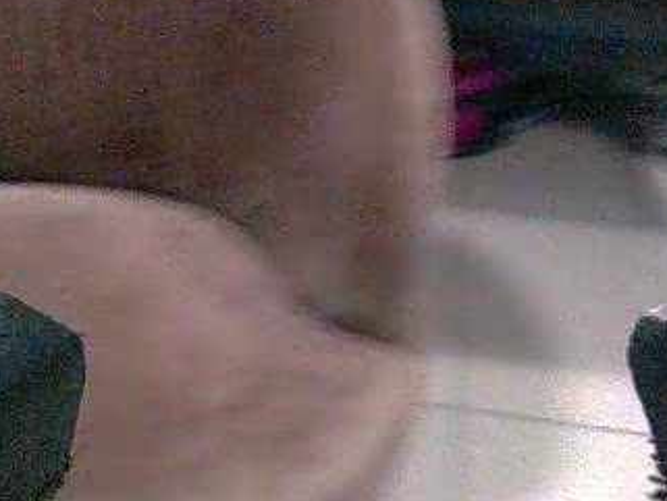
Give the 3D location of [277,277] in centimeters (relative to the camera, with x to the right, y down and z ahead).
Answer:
(-5.4, 2.6, 80.2)

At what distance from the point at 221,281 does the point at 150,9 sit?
28.8 centimetres

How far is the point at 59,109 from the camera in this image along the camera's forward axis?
88.4 cm

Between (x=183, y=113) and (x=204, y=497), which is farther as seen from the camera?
(x=183, y=113)

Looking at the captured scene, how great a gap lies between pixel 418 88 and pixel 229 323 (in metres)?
0.256

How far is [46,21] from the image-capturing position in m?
0.858

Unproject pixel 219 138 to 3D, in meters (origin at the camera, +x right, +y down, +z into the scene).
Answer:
(-0.115, -0.112, 0.843)

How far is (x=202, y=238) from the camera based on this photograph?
860 millimetres

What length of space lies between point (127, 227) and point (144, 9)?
22.1cm

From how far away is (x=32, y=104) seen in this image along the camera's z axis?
88.2 cm

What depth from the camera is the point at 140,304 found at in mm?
740

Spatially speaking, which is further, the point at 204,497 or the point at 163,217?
the point at 163,217

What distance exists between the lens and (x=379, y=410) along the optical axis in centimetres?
69.8

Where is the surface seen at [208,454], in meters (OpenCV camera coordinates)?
(-0.092, 0.150, 0.618)

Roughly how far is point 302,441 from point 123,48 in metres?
0.454

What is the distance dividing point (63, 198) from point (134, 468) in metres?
0.399

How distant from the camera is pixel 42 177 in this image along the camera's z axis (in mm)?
926

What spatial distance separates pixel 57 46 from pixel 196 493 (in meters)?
0.505

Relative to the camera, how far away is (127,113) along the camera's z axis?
880 mm

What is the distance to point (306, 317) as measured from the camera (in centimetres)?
76.3
